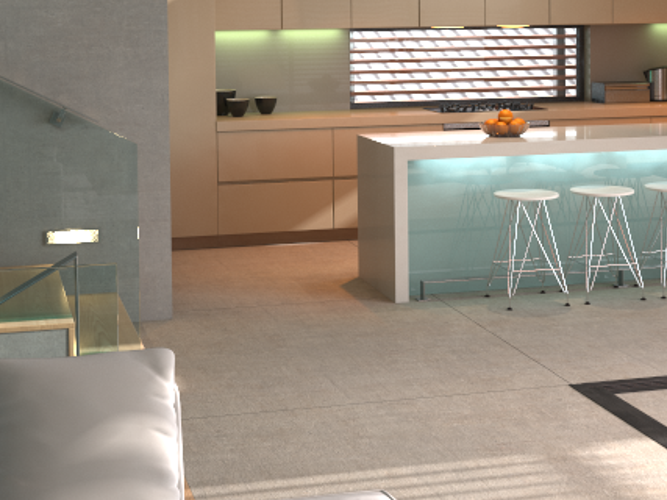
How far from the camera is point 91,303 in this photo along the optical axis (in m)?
4.13

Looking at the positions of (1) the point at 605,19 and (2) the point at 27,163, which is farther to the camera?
(1) the point at 605,19

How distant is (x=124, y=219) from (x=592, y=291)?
324 centimetres

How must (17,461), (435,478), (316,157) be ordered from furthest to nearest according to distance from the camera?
1. (316,157)
2. (435,478)
3. (17,461)

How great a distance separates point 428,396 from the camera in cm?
623

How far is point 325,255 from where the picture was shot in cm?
954

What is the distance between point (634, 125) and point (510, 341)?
2.48 m

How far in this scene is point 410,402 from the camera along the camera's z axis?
6.14 m

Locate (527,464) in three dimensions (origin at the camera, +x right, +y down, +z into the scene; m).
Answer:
(0.73, 0.79, 5.33)

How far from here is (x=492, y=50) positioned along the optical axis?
10907 millimetres

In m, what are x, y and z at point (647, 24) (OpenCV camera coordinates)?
(2.55, -1.82, 11.03)

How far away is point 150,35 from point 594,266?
2830mm

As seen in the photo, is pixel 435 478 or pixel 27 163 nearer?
pixel 435 478

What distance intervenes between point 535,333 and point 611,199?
125cm

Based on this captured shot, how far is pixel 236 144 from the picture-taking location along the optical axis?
9737 mm

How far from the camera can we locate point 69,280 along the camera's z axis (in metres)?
4.10

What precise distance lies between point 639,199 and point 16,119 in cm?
411

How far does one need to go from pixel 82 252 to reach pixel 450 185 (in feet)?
8.88

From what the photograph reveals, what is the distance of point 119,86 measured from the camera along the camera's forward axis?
24.4ft

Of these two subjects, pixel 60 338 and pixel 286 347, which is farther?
pixel 286 347

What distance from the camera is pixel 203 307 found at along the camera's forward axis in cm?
802

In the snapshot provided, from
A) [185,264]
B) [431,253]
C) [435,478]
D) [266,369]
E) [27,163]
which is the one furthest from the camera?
[185,264]

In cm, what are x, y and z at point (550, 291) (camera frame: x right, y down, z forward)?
(129, 24, 831)
